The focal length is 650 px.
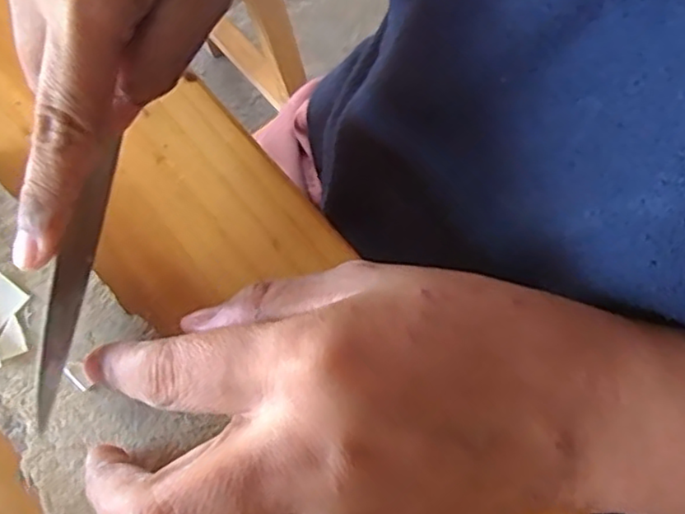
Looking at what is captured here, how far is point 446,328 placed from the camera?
166 mm

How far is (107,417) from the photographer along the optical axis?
20.0 cm

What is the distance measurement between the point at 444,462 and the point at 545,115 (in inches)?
4.33

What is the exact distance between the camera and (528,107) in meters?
0.209

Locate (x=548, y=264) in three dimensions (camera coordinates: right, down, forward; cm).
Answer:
(6.7, 0.3, 21.7)

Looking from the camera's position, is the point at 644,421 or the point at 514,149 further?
the point at 514,149

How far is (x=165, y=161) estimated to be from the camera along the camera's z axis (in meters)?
0.247

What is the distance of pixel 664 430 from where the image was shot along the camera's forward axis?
0.564ft

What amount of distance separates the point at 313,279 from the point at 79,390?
8.2 cm

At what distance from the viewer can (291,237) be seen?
0.235 m

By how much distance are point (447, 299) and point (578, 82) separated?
0.076 meters

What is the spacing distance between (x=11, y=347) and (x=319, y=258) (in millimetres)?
106

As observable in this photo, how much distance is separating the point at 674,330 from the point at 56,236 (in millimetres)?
177

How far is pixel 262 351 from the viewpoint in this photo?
16.0 cm

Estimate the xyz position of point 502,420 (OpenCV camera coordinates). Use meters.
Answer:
(0.039, 0.040, 0.164)

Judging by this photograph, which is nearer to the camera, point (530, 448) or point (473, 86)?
point (530, 448)

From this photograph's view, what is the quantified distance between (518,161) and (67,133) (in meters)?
0.141

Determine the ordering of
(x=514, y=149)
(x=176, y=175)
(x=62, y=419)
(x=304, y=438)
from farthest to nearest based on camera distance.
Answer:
1. (x=176, y=175)
2. (x=514, y=149)
3. (x=62, y=419)
4. (x=304, y=438)

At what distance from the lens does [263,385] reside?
15.8 centimetres

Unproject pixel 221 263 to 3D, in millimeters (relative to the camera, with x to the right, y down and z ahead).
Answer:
(-43, 2, 234)

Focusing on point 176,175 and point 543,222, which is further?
point 176,175

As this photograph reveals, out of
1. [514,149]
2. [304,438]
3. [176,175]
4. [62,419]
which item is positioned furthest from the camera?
[176,175]

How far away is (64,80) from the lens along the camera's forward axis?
0.581 feet
